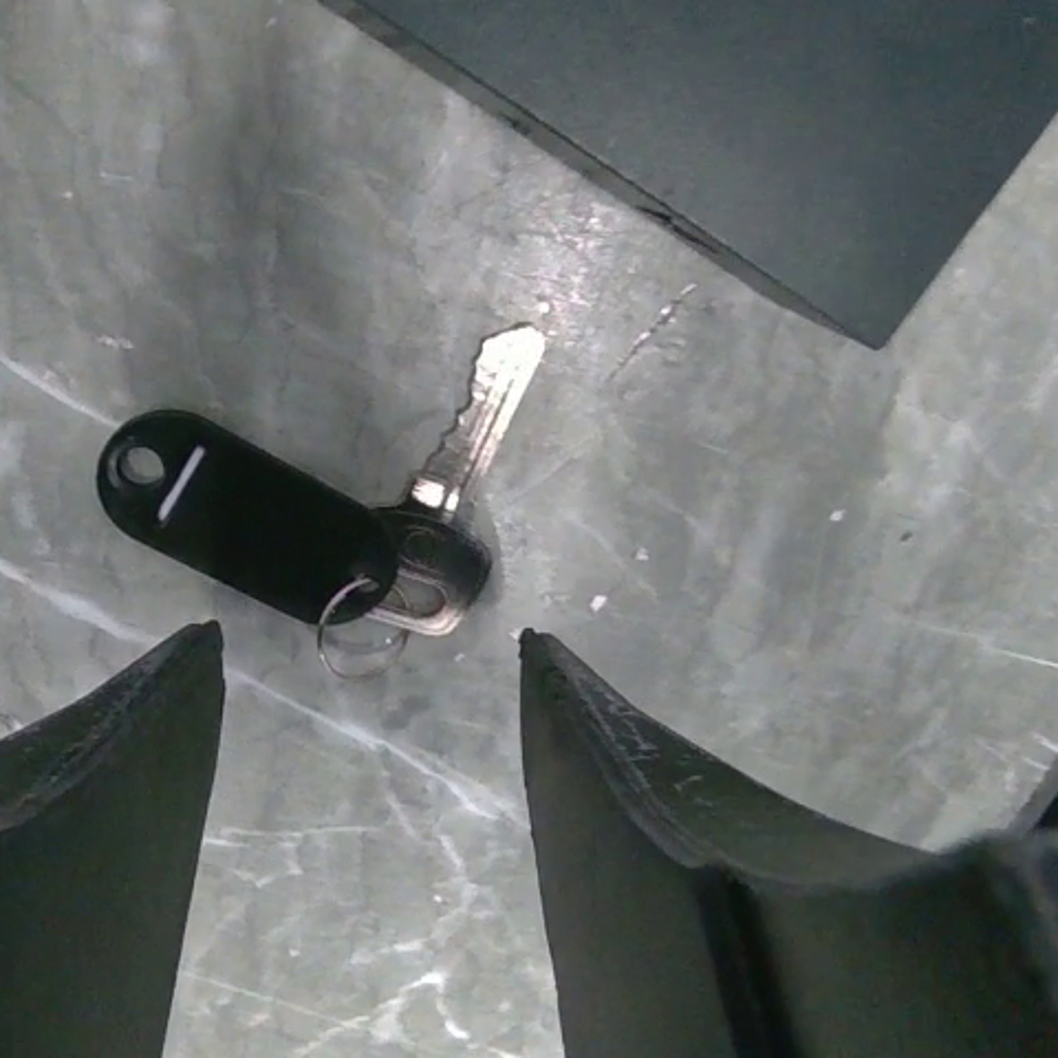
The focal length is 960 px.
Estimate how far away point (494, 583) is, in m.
0.161
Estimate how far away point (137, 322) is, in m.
0.133
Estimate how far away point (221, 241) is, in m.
0.130
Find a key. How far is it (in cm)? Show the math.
Position in the image: (448, 560)
Edge pixels: (412, 631), (483, 342)
Apparent span = √((483 − 412)² + (631 − 342)²) = 298 px
Actual span ≈ 4.9 cm
Depth = focal length × actual span ÷ apparent span = 960 × 4.9 ÷ 298 = 15.8 cm
